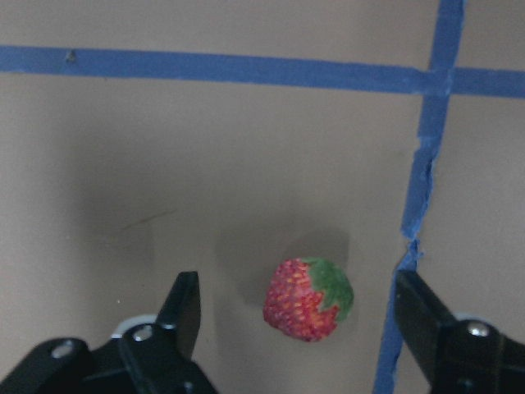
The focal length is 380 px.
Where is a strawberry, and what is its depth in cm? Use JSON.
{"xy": [310, 293], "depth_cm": 13.8}
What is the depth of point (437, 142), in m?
0.15
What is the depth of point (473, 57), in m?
0.14
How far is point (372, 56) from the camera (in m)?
0.14
